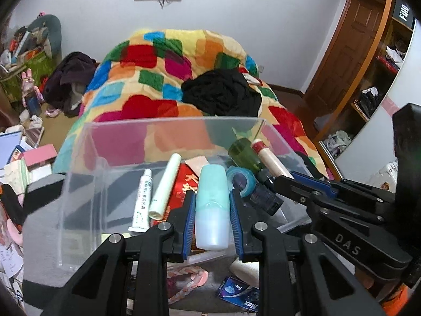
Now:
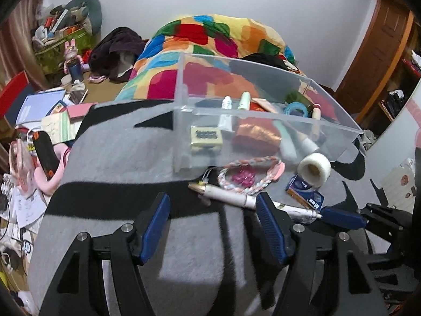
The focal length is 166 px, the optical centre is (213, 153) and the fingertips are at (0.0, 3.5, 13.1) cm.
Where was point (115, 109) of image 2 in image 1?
[44, 193]
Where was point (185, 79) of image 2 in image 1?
[101, 150]
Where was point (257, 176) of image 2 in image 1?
[179, 283]
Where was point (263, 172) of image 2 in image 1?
[185, 279]
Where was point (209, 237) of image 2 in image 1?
out of view
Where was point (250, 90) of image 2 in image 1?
[186, 141]
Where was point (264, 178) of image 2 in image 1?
[185, 287]
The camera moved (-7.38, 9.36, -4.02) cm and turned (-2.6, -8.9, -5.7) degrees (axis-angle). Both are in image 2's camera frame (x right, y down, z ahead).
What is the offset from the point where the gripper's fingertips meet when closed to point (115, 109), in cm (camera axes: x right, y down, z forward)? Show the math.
Same point in image 1: (44, 193)
Lens distortion: too large to triangulate
Estimated depth ≈ 21.2 cm
Right of the camera ≈ -14.8 cm
Down from the camera ≈ -6.5 cm
From the fingertips = (right, down, depth) - fingertips = (-14.8, -6.5, 21.2) - (0.0, 3.5, 13.1) = (-14.8, -10.0, 8.1) cm
Between the fingers? no
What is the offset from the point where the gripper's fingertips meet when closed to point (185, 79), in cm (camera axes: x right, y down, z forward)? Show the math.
Same point in image 1: (101, 150)
Lens distortion: too large to triangulate
Estimated depth ≈ 24.4 cm
Right of the camera ≈ -4.4 cm
Down from the camera ≈ -11.8 cm
From the fingertips = (right, down, depth) - fingertips = (-4.4, -11.8, 24.4) - (0.0, 3.5, 13.1) = (-4.4, -15.3, 11.3) cm
Between the fingers? no
